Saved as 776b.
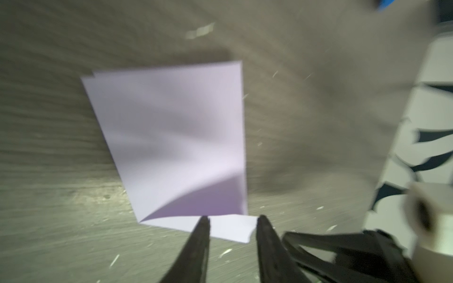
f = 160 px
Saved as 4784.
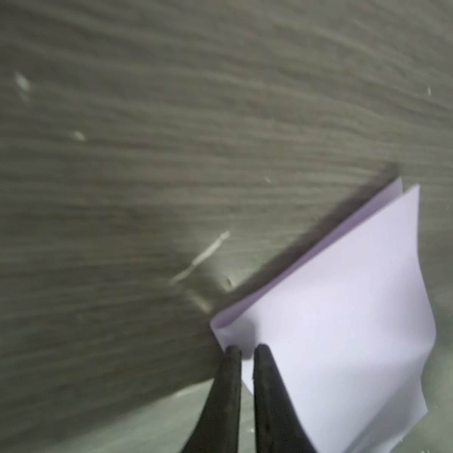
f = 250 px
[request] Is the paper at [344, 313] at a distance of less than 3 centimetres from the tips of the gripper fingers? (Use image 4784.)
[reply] No
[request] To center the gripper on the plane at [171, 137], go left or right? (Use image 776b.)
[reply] Left
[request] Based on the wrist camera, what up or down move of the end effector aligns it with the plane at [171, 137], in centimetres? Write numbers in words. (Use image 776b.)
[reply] Three centimetres up
